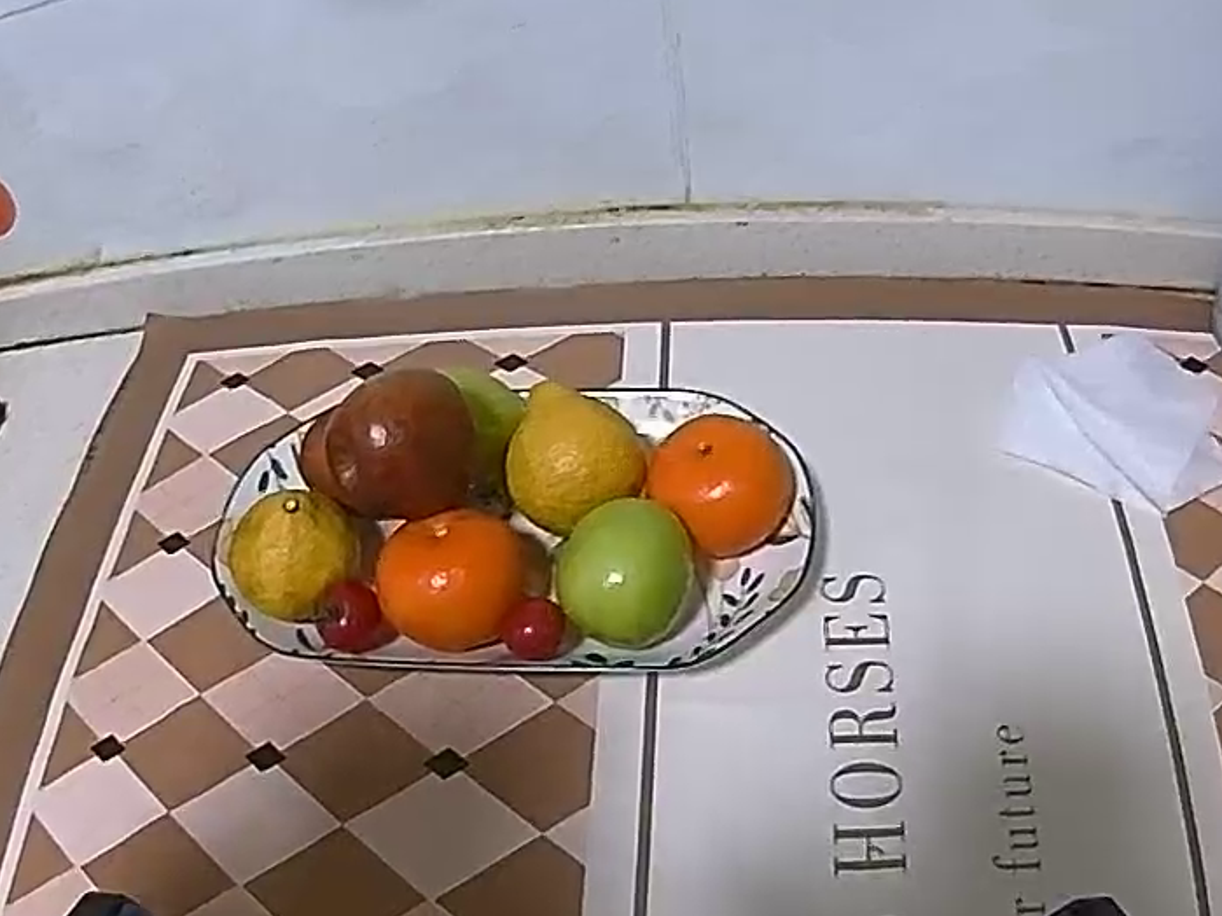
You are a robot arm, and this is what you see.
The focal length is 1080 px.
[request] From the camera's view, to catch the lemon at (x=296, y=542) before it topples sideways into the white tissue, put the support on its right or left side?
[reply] right
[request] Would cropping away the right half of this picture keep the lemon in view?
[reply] yes
